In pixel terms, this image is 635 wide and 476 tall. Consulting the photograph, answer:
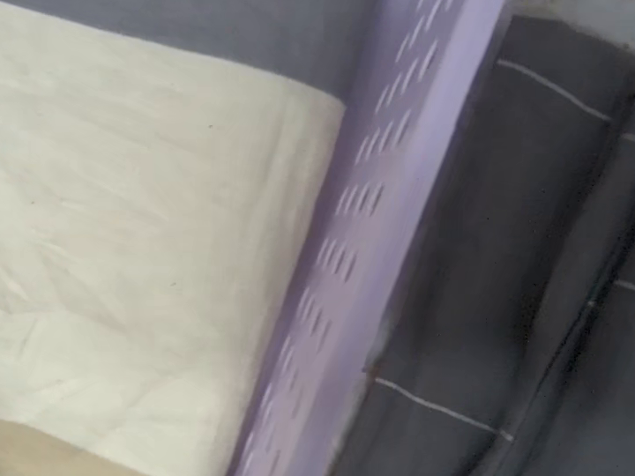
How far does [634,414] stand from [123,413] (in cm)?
14.6

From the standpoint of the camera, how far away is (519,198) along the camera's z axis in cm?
18.9

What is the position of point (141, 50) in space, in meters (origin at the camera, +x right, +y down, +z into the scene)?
(-0.043, -0.042, 0.141)

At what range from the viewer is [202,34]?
14.3 cm

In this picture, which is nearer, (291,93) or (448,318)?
(291,93)

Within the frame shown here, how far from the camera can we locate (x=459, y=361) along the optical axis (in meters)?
0.190

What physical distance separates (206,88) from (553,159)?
0.354 ft

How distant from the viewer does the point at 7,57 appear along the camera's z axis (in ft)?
0.463

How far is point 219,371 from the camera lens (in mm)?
153

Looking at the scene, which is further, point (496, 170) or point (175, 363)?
point (496, 170)

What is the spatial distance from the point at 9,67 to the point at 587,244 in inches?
6.57

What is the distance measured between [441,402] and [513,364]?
0.080ft

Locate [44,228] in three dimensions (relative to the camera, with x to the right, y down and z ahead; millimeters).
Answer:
(-70, -2, 145)

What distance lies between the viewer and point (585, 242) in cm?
18.6

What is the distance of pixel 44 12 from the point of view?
14.0cm

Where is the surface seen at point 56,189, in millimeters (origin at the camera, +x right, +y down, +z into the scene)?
(-67, -12, 145)

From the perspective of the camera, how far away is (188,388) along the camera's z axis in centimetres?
15.3

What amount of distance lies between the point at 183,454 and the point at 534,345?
0.109 metres

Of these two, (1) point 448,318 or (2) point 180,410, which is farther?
(1) point 448,318

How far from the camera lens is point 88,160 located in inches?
5.67

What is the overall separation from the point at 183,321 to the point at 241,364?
0.019 metres
